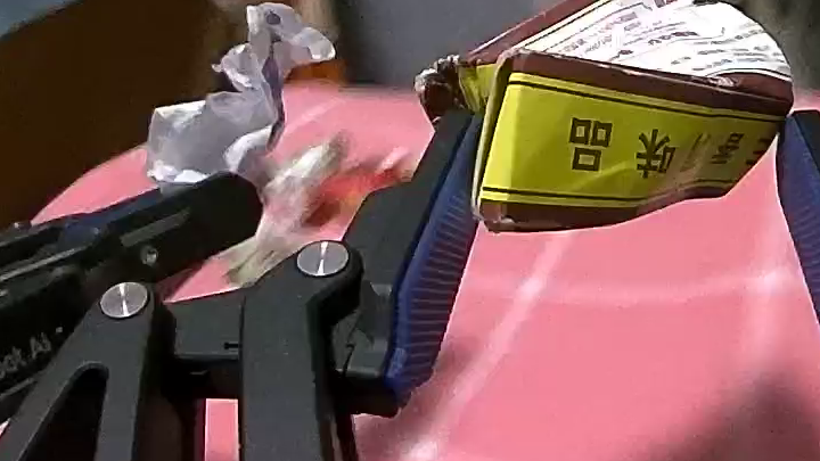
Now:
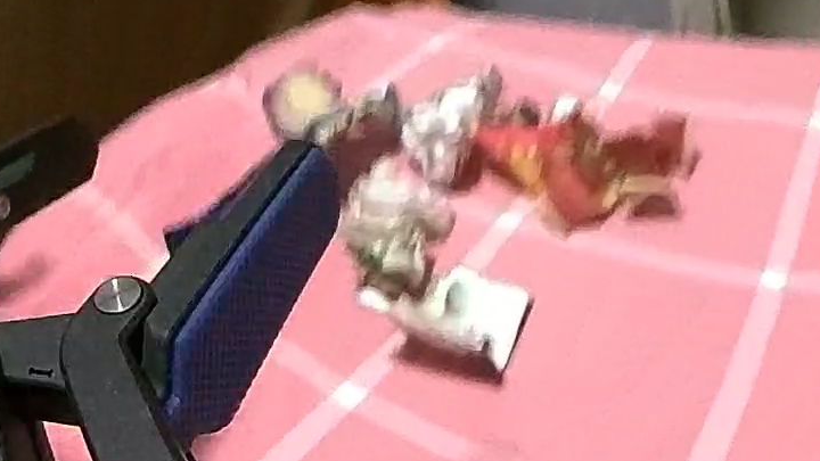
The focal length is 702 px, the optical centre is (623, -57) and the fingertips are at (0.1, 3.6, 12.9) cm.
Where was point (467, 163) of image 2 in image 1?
[319, 207]
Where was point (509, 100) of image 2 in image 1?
[359, 157]
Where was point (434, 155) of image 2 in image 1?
[291, 200]
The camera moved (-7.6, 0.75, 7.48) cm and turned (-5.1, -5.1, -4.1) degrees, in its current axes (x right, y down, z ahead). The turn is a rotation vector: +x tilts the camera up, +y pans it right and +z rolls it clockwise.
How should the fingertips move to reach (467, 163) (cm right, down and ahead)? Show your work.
Match in image 1: (319, 207)
Lens distortion: too large to triangulate
Estimated depth ≈ 28.6 cm
Right of the camera ≈ -6.7 cm
Down from the camera ≈ 9.4 cm
Offset = (right, down, depth) - fingertips = (-6.7, 9.4, 28.6) - (0.1, 3.6, 12.9) = (-6.8, 5.8, 15.7) cm
Would closing now pinch that exact spot? no
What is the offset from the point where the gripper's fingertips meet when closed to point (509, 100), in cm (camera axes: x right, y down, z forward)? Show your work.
Match in image 1: (359, 157)
Lens distortion: too large to triangulate
Estimated depth ≈ 34.0 cm
Right of the camera ≈ -5.7 cm
Down from the camera ≈ 7.8 cm
Offset = (right, down, depth) - fingertips = (-5.7, 7.8, 34.0) - (0.1, 3.6, 12.9) = (-5.8, 4.2, 21.1) cm
Would closing now pinch that exact spot? no
